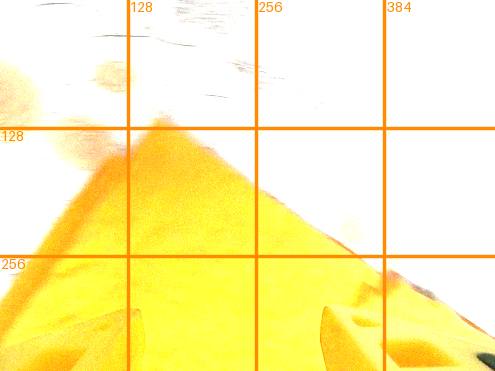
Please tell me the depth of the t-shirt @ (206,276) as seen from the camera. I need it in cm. ~17.2 cm
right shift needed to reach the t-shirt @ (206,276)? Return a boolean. False
